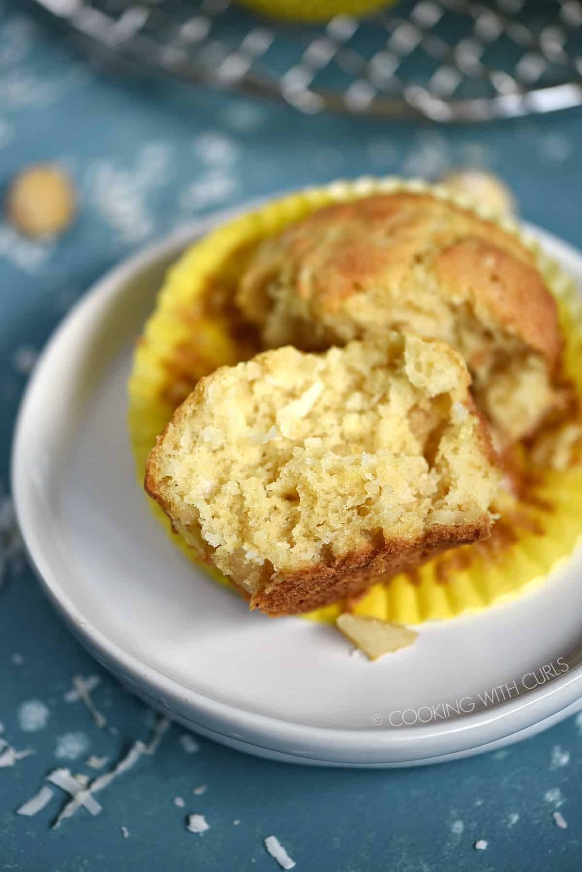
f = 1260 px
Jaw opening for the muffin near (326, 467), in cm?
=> 6.0 centimetres.
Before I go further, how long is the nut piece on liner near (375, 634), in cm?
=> 1.5 centimetres.
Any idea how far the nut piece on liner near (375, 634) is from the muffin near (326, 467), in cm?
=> 3.5 centimetres.
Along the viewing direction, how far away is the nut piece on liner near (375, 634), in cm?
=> 23.4 centimetres.
